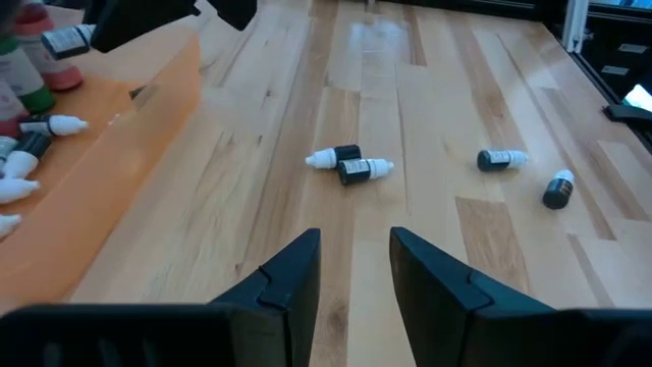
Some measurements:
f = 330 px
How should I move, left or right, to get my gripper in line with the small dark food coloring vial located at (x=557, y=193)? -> I'm going with right.
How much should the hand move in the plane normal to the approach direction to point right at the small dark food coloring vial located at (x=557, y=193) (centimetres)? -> It's 18.7 centimetres right and 4.6 centimetres down.
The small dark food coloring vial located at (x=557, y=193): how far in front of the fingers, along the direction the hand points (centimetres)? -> Roughly 16.7 centimetres.
